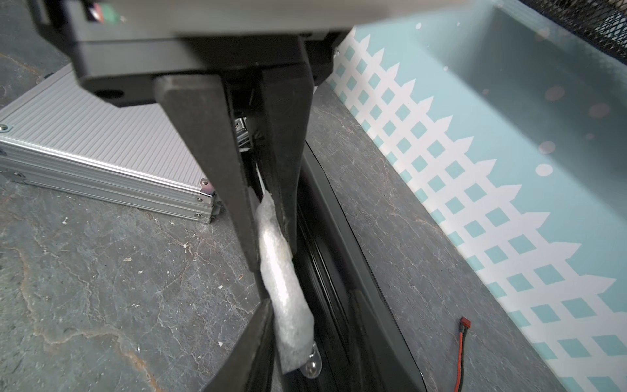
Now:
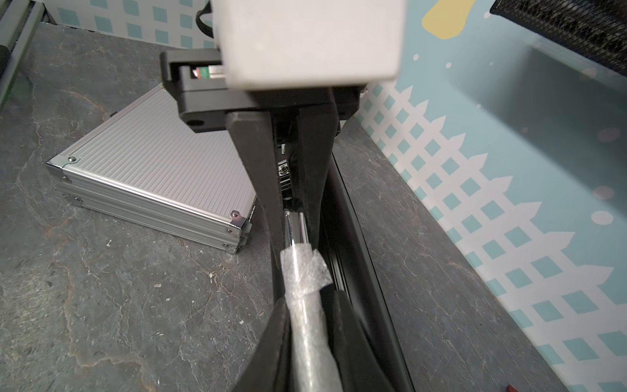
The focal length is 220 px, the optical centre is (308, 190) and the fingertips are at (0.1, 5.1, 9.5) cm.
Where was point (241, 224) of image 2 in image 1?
[211, 192]
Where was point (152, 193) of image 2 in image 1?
[108, 163]
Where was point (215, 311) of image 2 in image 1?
[193, 279]
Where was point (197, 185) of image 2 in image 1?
[161, 152]
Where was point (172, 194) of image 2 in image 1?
[132, 163]
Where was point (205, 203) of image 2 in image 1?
[171, 171]
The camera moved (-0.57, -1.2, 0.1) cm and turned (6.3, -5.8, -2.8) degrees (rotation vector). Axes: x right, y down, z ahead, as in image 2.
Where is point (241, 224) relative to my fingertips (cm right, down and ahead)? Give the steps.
Match in image 1: (211, 192)
Lens distortion: small, but non-square pixels can throw off triangulation
Depth ≈ 25.9 cm
Right of the camera ≈ -8.0 cm
Down from the camera ≈ 3.7 cm
From the fingertips = (right, down, depth) - fingertips = (-8.0, 3.7, 25.9) - (0.1, 5.1, 9.5) = (-8.1, -1.4, 16.4) cm
Is that point where the fingertips would close? no
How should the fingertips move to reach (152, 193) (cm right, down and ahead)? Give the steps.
Match in image 1: (108, 163)
Lens distortion: small, but non-square pixels can throw off triangulation
Depth ≈ 24.4 cm
Right of the camera = (x - centre x) * depth / focal length = (152 - 308) * 24.4 / 220 = -17.3 cm
Down from the camera = (y - centre y) * depth / focal length = (193 - 190) * 24.4 / 220 = 0.3 cm
From the fingertips = (right, down, depth) - fingertips = (-17.3, 0.3, 24.4) - (0.1, 5.1, 9.5) = (-17.4, -4.8, 14.9) cm
Is that point where the fingertips would close? no
